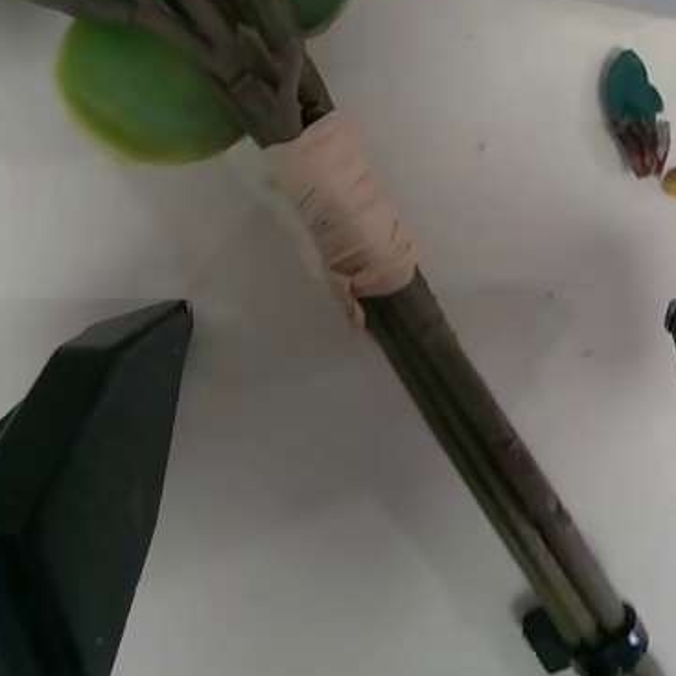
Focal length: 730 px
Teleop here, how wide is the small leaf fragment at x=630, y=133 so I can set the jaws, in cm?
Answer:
About 1.1 cm across.
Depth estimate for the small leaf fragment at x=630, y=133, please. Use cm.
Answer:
I'd say 13.0 cm.
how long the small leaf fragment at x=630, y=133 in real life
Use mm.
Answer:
I'd put the small leaf fragment at x=630, y=133 at 24 mm.
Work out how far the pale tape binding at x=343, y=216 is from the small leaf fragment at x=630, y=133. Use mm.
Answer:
roughly 61 mm
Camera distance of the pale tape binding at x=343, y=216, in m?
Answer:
About 0.101 m.
